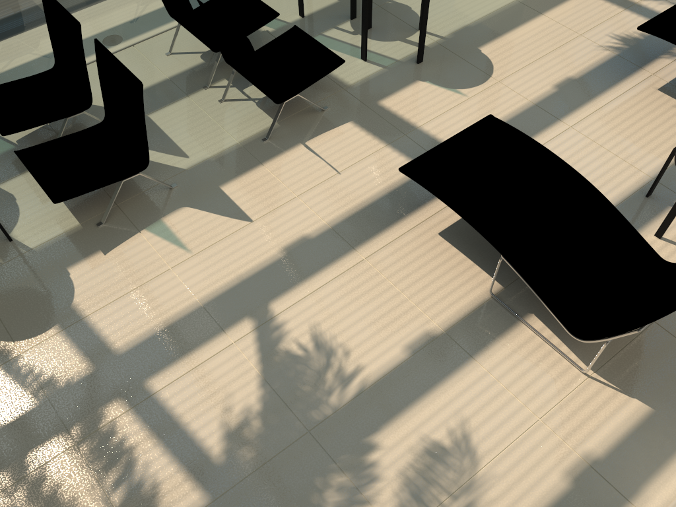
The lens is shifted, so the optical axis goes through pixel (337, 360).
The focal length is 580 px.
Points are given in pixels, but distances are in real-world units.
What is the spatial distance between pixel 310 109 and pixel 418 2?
78.3 inches

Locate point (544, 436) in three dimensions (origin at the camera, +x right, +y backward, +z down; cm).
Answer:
(123, -343, 45)

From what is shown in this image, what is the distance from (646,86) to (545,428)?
11.8ft

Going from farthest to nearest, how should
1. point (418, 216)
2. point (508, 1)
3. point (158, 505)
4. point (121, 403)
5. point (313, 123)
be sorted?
point (508, 1), point (313, 123), point (418, 216), point (121, 403), point (158, 505)

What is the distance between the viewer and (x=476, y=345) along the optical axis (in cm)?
376

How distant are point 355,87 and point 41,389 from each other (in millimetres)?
3671

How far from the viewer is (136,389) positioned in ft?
11.9

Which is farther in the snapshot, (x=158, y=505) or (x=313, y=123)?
(x=313, y=123)

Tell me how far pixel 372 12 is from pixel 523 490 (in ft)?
16.4

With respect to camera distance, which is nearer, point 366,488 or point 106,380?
point 366,488

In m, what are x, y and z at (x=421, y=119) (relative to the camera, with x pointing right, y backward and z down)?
(0.72, -4.94, -2.06)

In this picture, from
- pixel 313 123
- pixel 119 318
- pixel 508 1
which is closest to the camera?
pixel 119 318

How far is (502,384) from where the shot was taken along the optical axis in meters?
3.62

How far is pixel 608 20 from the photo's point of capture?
5.66 m

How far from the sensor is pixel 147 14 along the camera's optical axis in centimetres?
548

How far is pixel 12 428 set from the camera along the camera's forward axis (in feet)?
11.5

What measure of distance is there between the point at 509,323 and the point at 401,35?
343cm

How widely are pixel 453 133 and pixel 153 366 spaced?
3.12 m

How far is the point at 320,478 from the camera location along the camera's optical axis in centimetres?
332

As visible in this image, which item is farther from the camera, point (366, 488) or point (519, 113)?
point (519, 113)

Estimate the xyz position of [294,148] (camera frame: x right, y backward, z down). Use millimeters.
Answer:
(-364, -4777, -1763)

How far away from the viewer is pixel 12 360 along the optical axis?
12.4 feet

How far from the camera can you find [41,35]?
16.5 ft
